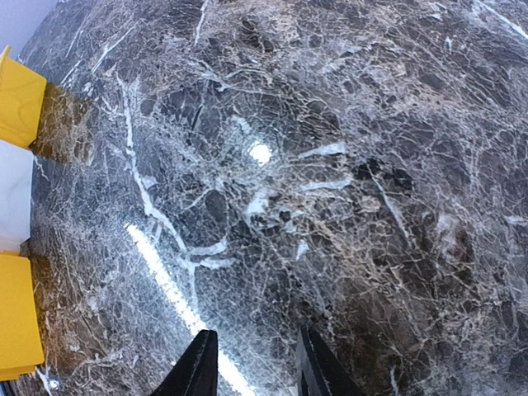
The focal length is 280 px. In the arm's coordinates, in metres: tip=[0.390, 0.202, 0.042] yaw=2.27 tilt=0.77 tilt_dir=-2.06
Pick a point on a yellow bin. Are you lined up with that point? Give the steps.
Yellow bin: pixel (22, 87)
Going straight down, the gripper lands at: (279, 327)
Offset right in the picture ≈ -0.299 m
Offset up in the picture ≈ 0.220 m
Picture right, in the arm's axes = (cos(yaw), sin(yaw)) = (cos(2.27), sin(2.27)) = (-0.644, 0.765)
Picture up, in the arm's axes = (-sin(yaw), cos(yaw)) = (-0.765, -0.644)
Move = offset right * picture right + offset up * picture up = -0.299 * (-0.644, 0.765) + 0.220 * (-0.765, -0.644) = (0.024, -0.370) m
New position = tip + move = (0.390, 0.202) + (0.024, -0.370) = (0.414, -0.168) m
Length of the move = sqrt(0.024^2 + (-0.370)^2) = 0.371 m
Lined up (within 0.02 m)? 0.371 >= 0.02, so no
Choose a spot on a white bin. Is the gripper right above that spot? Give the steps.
White bin: pixel (15, 158)
Going straight down, the gripper lands at: (279, 327)
Offset right in the picture ≈ -0.271 m
Offset up in the picture ≈ 0.123 m
Picture right, in the arm's axes = (cos(yaw), sin(yaw)) = (cos(2.27), sin(2.27)) = (-0.644, 0.765)
Picture up, in the arm's axes = (-sin(yaw), cos(yaw)) = (-0.765, -0.644)
Move = offset right * picture right + offset up * picture up = -0.271 * (-0.644, 0.765) + 0.123 * (-0.765, -0.644) = (0.080, -0.287) m
New position = tip + move = (0.390, 0.202) + (0.080, -0.287) = (0.470, -0.085) m
Length of the move = sqrt(0.080^2 + (-0.287)^2) = 0.298 m
Lined up (within 0.02 m)? 0.298 >= 0.02, so no
